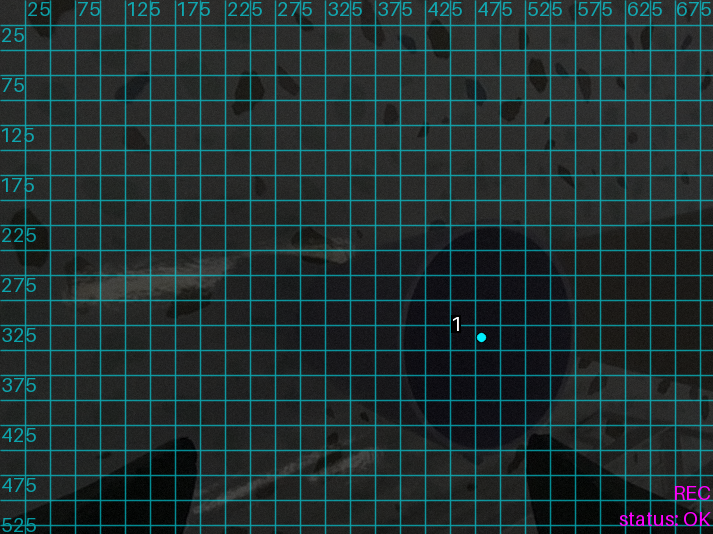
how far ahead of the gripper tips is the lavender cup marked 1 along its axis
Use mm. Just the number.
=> 81
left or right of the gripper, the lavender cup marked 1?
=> right
